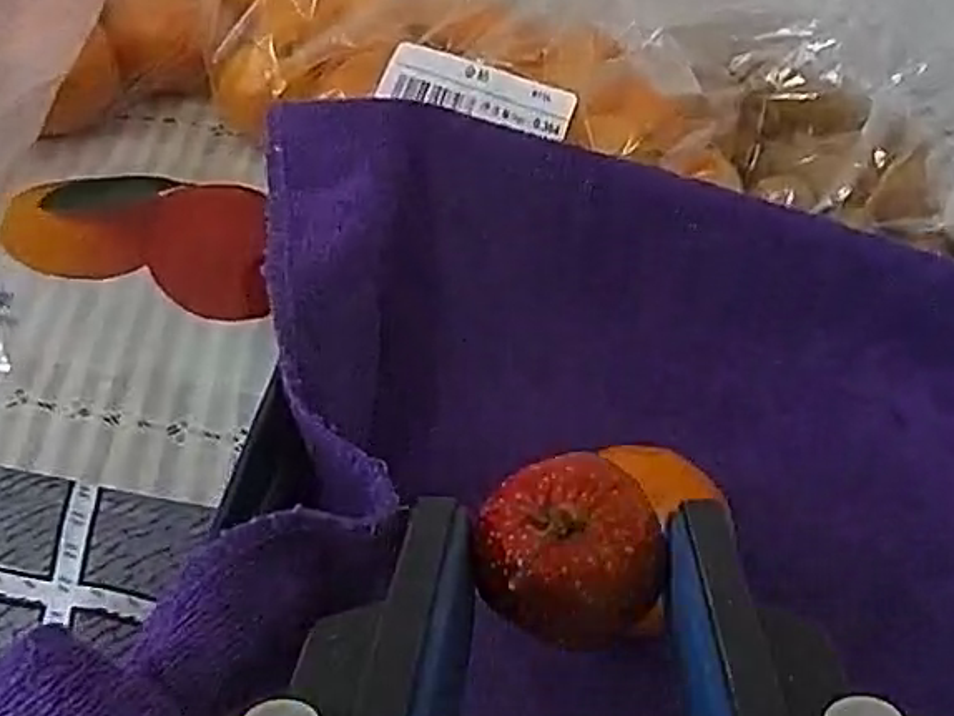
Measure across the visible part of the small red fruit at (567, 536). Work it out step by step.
True size ≈ 2.2 cm
Opposite edges: (567, 454), (567, 650)
Size in pixels = 650 - 454 = 196 px
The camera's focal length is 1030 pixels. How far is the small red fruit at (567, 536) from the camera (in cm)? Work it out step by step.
Distance = focal length · true size / size in pixels = 1030 · 2.2 / 196 = 11.6 cm
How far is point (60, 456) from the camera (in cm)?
19.7
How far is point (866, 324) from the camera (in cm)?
27.9
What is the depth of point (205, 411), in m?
0.223
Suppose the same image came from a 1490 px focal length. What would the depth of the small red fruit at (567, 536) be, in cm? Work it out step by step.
Distance = focal length · true size / size in pixels = 1490 · 2.2 / 196 = 16.7 cm
